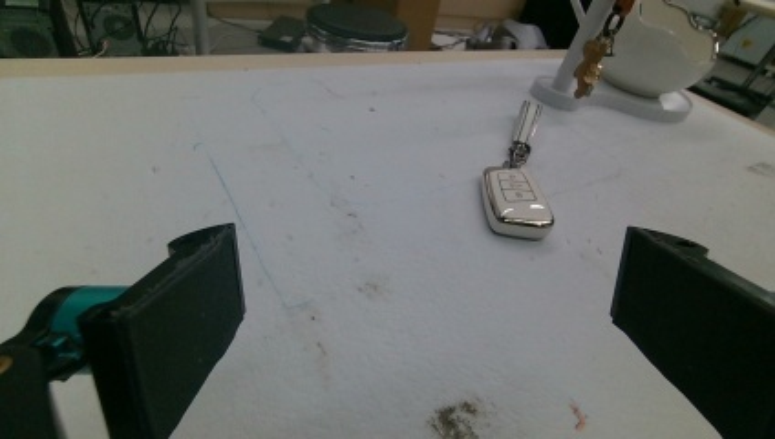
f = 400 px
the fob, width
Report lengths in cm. 4.0 cm.
